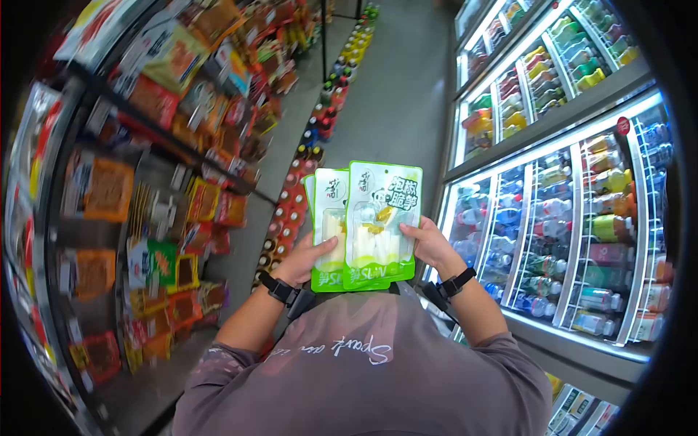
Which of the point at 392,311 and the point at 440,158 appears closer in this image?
the point at 392,311

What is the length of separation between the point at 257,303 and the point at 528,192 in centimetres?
104.2

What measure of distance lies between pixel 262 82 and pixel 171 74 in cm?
63.4

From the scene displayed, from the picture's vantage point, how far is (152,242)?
22.86 inches

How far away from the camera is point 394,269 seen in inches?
17.24

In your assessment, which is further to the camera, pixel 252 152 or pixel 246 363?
pixel 252 152

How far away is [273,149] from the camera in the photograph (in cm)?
130.0

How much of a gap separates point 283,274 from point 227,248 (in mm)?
1040

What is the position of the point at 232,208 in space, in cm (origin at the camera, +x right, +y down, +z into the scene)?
(-64.2, -2.7, 120.7)

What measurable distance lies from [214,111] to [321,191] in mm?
641

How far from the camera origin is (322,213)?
0.41 metres

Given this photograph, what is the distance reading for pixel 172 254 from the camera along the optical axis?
0.70 metres

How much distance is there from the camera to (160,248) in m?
0.62

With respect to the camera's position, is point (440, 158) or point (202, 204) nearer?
point (202, 204)

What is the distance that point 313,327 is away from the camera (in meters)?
0.31

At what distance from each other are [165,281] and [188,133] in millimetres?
568

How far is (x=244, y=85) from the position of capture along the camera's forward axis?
725mm

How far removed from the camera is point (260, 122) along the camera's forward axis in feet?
3.98

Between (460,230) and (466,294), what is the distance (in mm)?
1072

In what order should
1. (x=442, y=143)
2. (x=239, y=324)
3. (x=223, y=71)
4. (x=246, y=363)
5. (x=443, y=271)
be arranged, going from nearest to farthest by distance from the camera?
(x=246, y=363), (x=239, y=324), (x=443, y=271), (x=223, y=71), (x=442, y=143)

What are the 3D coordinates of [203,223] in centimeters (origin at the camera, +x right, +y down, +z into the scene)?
(-63.3, 4.9, 88.2)

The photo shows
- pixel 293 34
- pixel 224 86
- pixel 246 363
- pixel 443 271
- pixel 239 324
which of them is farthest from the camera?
pixel 293 34

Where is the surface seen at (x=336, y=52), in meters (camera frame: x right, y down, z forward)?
(-0.041, -1.291, 1.457)
